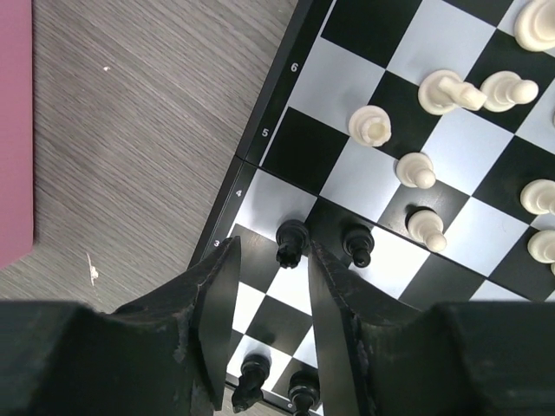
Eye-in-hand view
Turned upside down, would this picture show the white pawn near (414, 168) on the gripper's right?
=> no
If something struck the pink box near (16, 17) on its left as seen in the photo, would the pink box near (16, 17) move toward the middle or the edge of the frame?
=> the middle
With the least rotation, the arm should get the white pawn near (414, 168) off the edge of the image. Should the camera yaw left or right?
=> left
